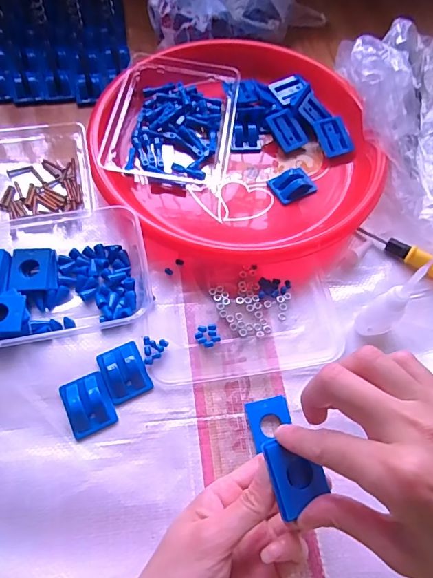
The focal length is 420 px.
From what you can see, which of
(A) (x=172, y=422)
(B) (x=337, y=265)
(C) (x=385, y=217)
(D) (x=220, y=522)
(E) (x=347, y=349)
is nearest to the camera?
(D) (x=220, y=522)

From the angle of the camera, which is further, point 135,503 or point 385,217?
point 385,217

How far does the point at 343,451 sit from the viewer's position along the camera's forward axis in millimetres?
201

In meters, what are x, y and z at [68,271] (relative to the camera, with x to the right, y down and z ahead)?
(-0.133, -0.016, 0.376)

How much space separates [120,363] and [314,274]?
0.191 metres

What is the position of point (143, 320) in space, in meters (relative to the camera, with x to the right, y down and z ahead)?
(-0.064, 0.027, 0.365)

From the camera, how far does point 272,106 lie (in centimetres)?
48.2

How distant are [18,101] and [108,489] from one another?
437mm

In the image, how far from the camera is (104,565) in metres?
0.281

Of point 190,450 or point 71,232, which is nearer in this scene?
point 190,450

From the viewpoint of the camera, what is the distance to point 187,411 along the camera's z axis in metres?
0.330

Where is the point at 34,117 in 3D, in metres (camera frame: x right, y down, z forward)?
(-0.212, -0.199, 0.486)

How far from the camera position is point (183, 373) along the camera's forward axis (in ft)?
1.131

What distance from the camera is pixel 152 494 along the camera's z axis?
30.1cm

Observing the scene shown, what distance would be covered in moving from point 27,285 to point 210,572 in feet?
0.849

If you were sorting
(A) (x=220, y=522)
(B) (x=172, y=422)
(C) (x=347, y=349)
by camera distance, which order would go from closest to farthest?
(A) (x=220, y=522)
(B) (x=172, y=422)
(C) (x=347, y=349)

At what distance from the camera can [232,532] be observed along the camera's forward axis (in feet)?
0.778

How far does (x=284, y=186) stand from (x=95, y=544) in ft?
1.151

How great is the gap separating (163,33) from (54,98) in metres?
0.154

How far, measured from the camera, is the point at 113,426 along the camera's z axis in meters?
0.323

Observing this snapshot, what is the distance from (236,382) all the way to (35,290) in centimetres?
18.9

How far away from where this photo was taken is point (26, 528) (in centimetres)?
28.8

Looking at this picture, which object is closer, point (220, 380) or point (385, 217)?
point (220, 380)
